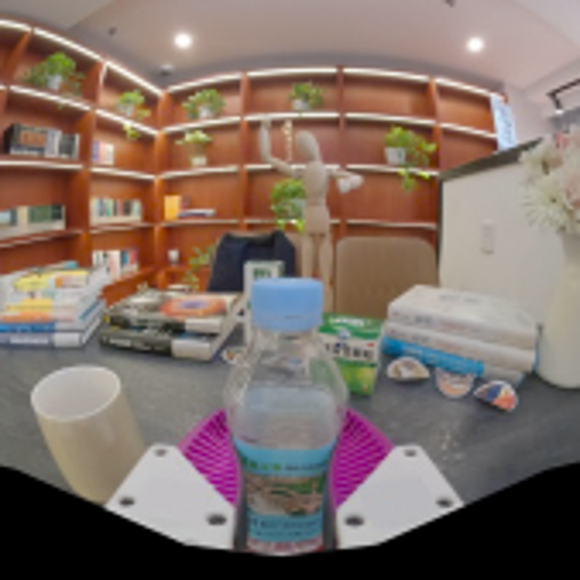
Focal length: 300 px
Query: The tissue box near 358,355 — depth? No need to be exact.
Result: 32 cm.
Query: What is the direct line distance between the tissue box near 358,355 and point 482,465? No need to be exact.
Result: 19 cm.
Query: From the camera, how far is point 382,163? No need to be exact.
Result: 214 cm.
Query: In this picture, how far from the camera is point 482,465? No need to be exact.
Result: 19 cm.
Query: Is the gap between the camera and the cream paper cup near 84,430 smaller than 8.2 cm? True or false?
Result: False.
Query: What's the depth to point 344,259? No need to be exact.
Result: 104 cm.
